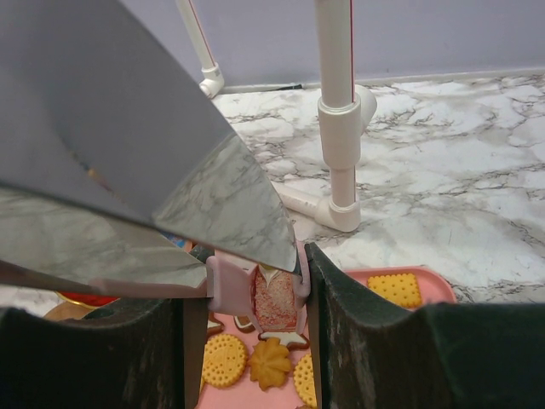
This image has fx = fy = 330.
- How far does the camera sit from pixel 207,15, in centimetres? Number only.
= 56.5
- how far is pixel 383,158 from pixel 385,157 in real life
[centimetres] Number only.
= 0.3
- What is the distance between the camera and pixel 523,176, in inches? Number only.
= 15.1
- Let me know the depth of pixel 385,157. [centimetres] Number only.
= 45.1
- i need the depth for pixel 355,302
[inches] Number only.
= 3.2
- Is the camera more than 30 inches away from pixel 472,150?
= no
